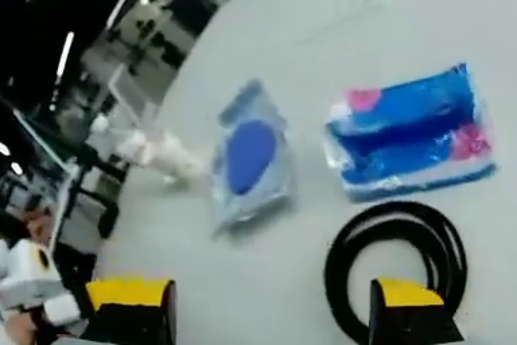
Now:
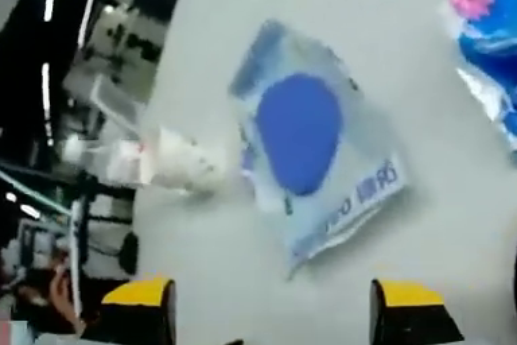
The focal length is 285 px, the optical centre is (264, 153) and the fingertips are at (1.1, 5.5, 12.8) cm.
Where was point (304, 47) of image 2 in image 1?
[268, 106]
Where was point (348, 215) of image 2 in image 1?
[253, 206]
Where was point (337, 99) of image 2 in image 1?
[275, 141]
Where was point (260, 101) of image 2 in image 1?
[234, 131]
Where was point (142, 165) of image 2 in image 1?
[144, 151]
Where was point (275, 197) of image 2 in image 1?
[223, 193]
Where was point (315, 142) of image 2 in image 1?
[255, 164]
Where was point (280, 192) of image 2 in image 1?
[228, 191]
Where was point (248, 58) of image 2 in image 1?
[234, 103]
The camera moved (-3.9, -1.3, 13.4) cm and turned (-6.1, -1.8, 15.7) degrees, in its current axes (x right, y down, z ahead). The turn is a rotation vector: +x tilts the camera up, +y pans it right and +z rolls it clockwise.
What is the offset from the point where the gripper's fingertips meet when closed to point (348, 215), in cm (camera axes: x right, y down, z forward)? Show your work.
Same point in image 1: (253, 206)
Lens distortion: small
Corrected for the turn = (253, 206) rotated by (6.1, 1.8, -15.7) degrees = (272, 175)
Shift in x = 272 - 348 = -76 px
Pixels from centre = 272 - 264 = 8 px
Depth = (focal length * move right - pixels from centre * move ahead) / shift = (285 * (-3.9) - 8 * 13.4) / (-76) = (-1111.5 - 107.2) / (-76) = -1218.7 / (-76) = 16.0 cm
Right of the camera ≈ 4.9 cm
Down from the camera ≈ 3.7 cm
From the fingertips = (right, down, depth) - fingertips = (4.9, 3.7, 16.0) - (1.1, 5.5, 12.8) = (3.8, -1.8, 3.2) cm
Between the fingers? no
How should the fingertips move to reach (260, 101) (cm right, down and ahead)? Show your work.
Same point in image 1: (234, 131)
Lens distortion: small
Corrected for the turn = (234, 131) rotated by (6.1, 1.8, -15.7) degrees = (234, 108)
Shift in x = 234 - 260 = -26 px
Pixels from centre = 234 - 264 = -30 px
Depth = (focal length * move right - pixels from centre * move ahead) / shift = (285 * (-3.9) - (-30) * 13.4) / (-26) = (-1111.5 - (-402)) / (-26) = -709.5 / (-26) = 27.3 cm
Right of the camera = (x - centre x) * depth / focal length = (260 - 264) * 27.3 / 285 = -0.4 cm
Down from the camera = (y - centre y) * depth / focal length = (101 - 153) * 27.3 / 285 = -5.0 cm
From the fingertips = (right, down, depth) - fingertips = (-0.4, -5.0, 27.3) - (1.1, 5.5, 12.8) = (-1.5, -10.5, 14.5) cm
Between the fingers? no
